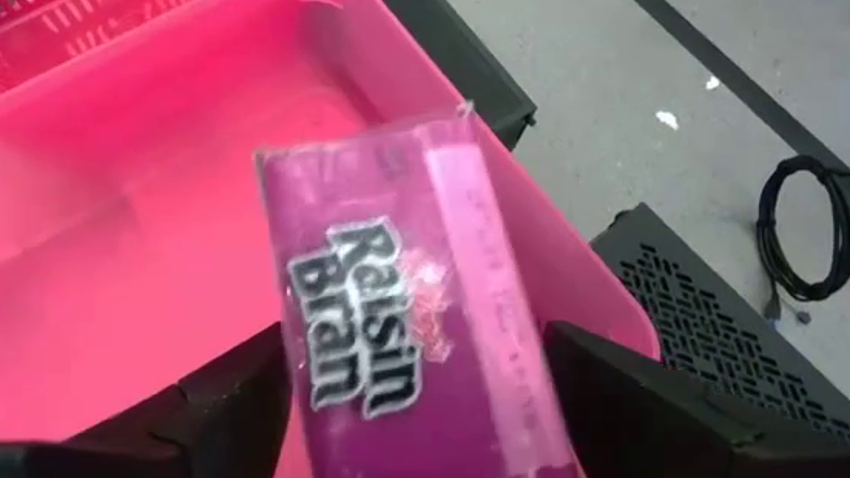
Question: how far r the fingers from the pink tray located at column 105, row 239
I need it in m.
Answer: The gap is 0.164 metres.

Question: Do the fingers need to come up or go down in the wrist cam's view to aim at the Raisin Bran box located at column 404, row 338?
Answer: Looks like up.

Question: In this picture, how far from the camera is the Raisin Bran box located at column 404, row 338? I need it in m.
Answer: 0.078 metres or so.

